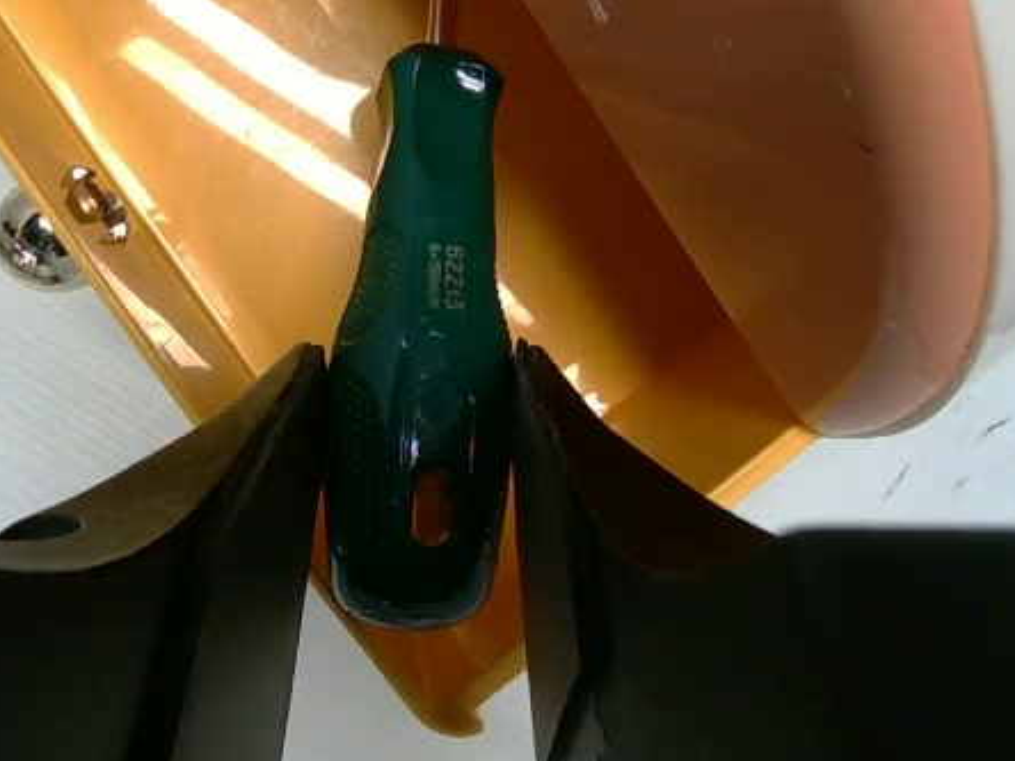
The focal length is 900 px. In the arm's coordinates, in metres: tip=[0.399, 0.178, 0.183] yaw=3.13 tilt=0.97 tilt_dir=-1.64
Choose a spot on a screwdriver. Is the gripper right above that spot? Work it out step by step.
Screwdriver: at (424, 350)
Spot straight below the gripper: (419, 366)
Error right in the picture ≈ 0.000 m
Error up in the picture ≈ 0.003 m
Picture right, in the arm's axes = (cos(yaw), sin(yaw)) = (cos(3.13), sin(3.13)) = (-1.000, 0.012)
Picture up, in the arm's axes = (-sin(yaw), cos(yaw)) = (-0.012, -1.000)
Move = error right × picture right + error up × picture up = 0.000 × (-1.000, 0.012) + 0.003 × (-0.012, -1.000) = (0.000, -0.003) m
Target = tip + move = (0.399, 0.178) + (0.000, -0.003) = (0.399, 0.175) m
Length of the move = √(0.000² + (-0.003)²) = 0.003 m
Lined up (within 0.02 m)? 0.003 < 0.02, so yes
